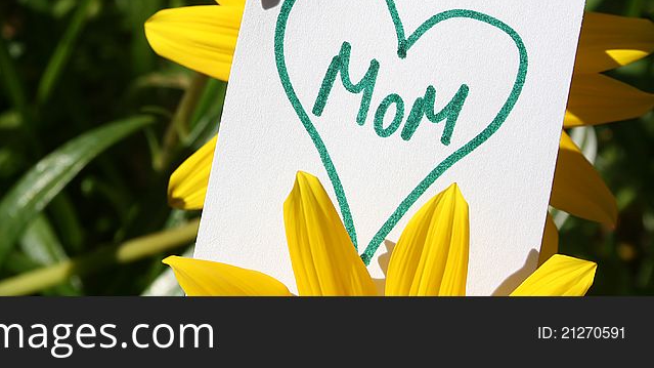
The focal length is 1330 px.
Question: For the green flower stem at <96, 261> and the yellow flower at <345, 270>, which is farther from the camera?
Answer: Farther: the green flower stem

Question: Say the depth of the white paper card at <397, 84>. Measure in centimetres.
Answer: The white paper card at <397, 84> sits about 22.5 centimetres away.

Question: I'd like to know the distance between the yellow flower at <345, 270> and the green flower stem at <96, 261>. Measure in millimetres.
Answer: approx 85 millimetres

